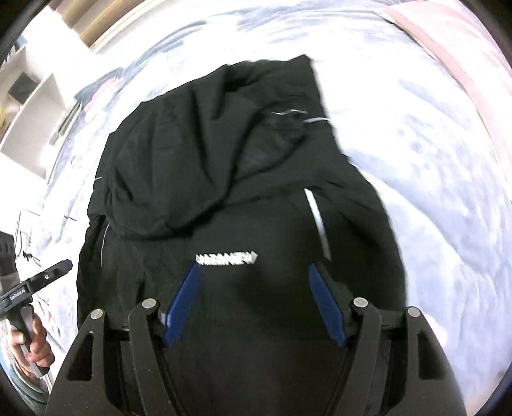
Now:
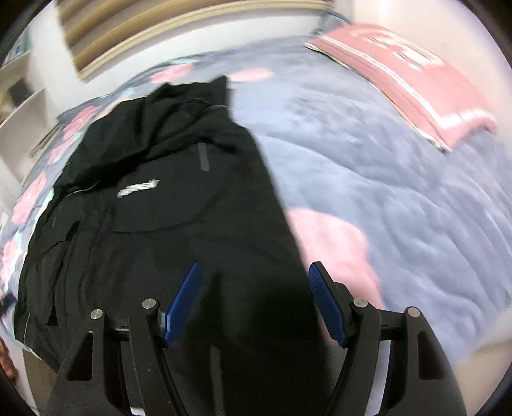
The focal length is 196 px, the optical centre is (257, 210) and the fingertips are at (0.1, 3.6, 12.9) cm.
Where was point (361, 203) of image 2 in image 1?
[455, 304]
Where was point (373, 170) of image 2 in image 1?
[471, 255]
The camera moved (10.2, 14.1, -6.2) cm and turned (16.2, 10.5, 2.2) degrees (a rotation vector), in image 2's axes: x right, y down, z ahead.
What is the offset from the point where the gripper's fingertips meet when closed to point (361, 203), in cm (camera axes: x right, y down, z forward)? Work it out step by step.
In image 1: (455, 304)
Lens distortion: too large to triangulate
Depth ≈ 18.2 cm
Right of the camera ≈ 10.7 cm
Down from the camera ≈ -0.8 cm
From the fingertips = (right, down, depth) - fingertips = (10.7, -0.8, 18.2) - (0.1, 3.6, 12.9) = (10.6, -4.4, 5.3) cm
Between the fingers? no
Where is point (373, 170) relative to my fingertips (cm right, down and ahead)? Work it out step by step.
In image 1: (471, 255)
Lens distortion: too large to triangulate
Depth ≈ 21.7 cm
Right of the camera ≈ 14.9 cm
Down from the camera ≈ -5.2 cm
From the fingertips = (right, down, depth) - fingertips = (14.9, -5.2, 21.7) - (0.1, 3.6, 12.9) = (14.8, -8.8, 8.8) cm
Between the fingers? no
